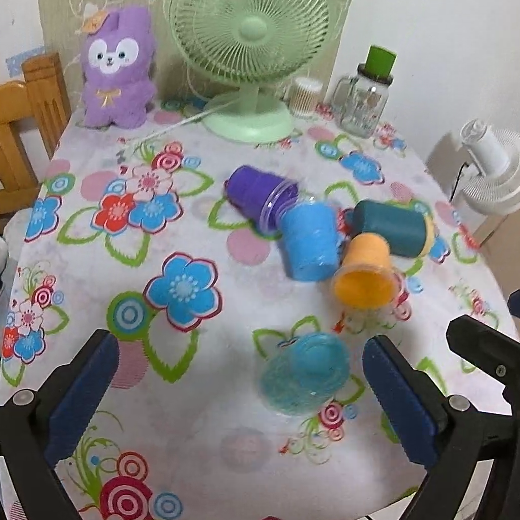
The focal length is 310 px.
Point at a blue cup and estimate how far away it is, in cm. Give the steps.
Position in the image: (308, 242)
Edge pixels: (305, 200), (315, 281)
Size in pixels = √((315 − 305)² + (281 − 200)²) = 82 px
Real size ≈ 9.2 cm
Distance = focal length × real size / size in pixels = 310 × 9.2 / 82 = 34.8 cm
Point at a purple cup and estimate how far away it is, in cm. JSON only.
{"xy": [261, 196], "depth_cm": 35.7}
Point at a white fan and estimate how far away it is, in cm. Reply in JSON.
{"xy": [498, 171], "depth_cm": 62.6}
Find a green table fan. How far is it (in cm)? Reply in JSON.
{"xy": [250, 44], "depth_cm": 33.5}
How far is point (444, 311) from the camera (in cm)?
35.0
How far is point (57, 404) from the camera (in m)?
0.065
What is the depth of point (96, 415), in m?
0.245
